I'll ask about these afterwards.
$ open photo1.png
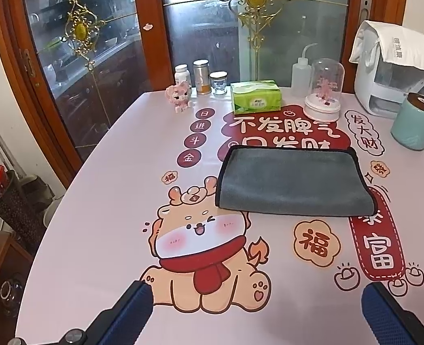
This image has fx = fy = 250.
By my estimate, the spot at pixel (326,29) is 675 mm from the camera.
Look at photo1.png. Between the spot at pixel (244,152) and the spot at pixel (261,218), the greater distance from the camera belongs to the spot at pixel (244,152).
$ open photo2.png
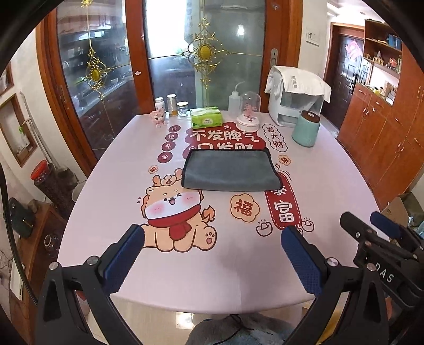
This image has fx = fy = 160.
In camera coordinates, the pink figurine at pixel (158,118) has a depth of 697 mm.
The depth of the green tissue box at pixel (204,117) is 666 mm.
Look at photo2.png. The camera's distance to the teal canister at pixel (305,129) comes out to 567 mm.
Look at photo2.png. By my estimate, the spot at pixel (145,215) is 413 mm from the camera.
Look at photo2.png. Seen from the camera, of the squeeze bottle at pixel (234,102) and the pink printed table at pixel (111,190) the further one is the squeeze bottle.
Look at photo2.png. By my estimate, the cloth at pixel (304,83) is 541 mm from the camera.
